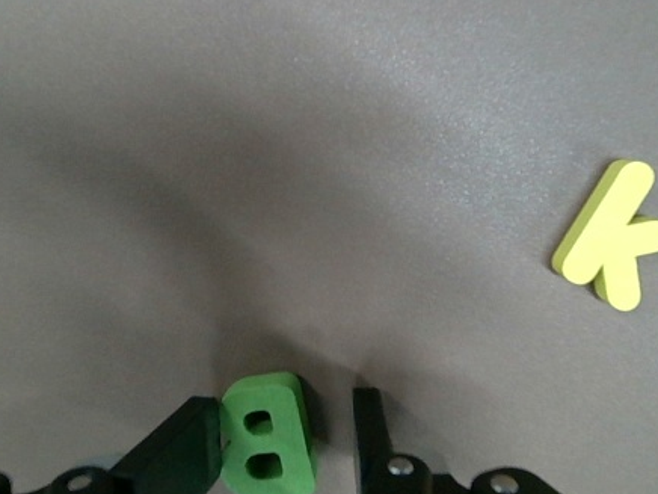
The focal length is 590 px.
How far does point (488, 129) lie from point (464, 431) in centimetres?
7.9

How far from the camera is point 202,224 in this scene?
5.71 inches

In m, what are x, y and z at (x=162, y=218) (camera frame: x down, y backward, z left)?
(-0.007, -0.145, 0.041)

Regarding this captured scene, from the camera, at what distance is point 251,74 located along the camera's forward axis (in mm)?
138

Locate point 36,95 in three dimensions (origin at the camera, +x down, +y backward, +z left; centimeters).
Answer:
(-3.7, -13.8, 7.1)

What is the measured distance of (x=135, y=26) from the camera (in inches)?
5.32

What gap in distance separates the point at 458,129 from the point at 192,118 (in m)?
0.065

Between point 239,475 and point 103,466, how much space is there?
3.9 cm

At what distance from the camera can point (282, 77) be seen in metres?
0.138

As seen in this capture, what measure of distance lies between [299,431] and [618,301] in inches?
3.28

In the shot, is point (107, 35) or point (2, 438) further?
point (2, 438)

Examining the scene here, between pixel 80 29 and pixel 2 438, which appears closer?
pixel 80 29

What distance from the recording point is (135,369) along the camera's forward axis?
0.153 metres

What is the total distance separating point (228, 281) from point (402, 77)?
6.6cm

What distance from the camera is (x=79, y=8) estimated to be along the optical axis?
13.4cm

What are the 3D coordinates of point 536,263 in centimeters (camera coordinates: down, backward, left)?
(0.4, -14.8, -5.2)

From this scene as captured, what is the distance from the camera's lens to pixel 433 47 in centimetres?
13.7

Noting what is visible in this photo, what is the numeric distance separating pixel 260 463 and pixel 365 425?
3.2 cm

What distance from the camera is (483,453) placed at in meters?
0.159

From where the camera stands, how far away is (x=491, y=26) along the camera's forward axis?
5.37 inches
